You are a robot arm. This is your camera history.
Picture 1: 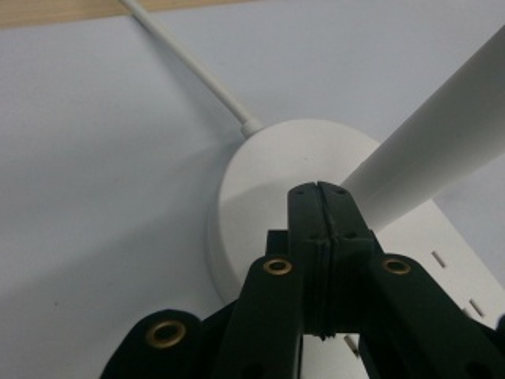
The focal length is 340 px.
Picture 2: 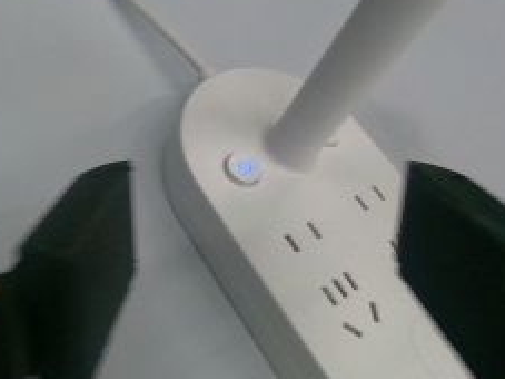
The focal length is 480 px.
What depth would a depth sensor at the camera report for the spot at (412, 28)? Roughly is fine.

Roughly 151 millimetres.

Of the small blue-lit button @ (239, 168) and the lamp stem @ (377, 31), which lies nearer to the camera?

The lamp stem.

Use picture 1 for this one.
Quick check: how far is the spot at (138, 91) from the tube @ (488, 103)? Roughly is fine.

Roughly 152 millimetres.

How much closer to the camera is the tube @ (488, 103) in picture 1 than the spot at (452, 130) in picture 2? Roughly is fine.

265 millimetres.

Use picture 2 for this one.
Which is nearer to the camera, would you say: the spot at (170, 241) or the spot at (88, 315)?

The spot at (88, 315).

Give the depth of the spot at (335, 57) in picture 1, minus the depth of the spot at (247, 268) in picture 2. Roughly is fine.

47 millimetres.

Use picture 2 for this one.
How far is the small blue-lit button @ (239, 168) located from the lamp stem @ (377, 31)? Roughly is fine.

Roughly 75 millimetres.

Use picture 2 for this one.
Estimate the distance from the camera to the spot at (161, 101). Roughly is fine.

Roughly 242 millimetres.

